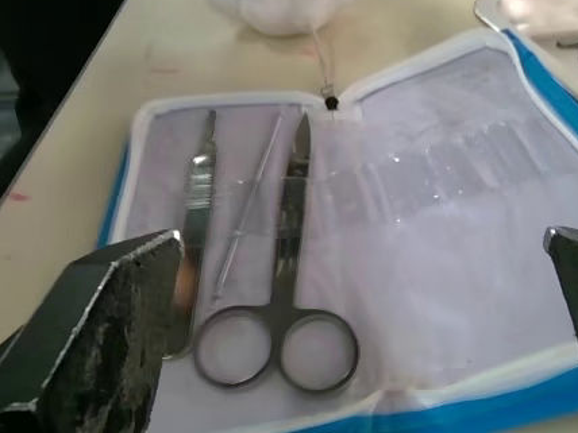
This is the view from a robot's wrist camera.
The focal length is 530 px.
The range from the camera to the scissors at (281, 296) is 0.15 meters.
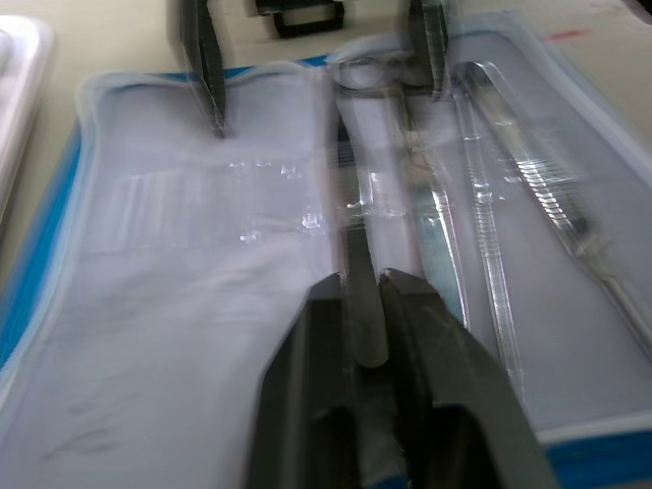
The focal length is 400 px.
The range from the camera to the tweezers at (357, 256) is 0.10 meters.
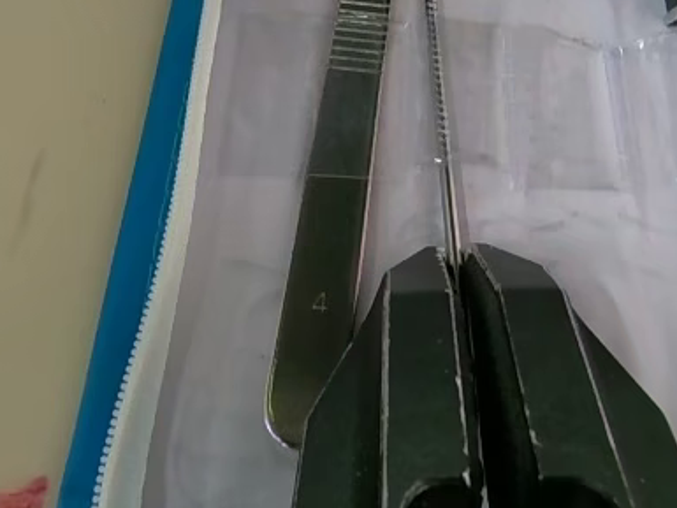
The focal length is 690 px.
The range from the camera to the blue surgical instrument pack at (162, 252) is 0.10 meters.
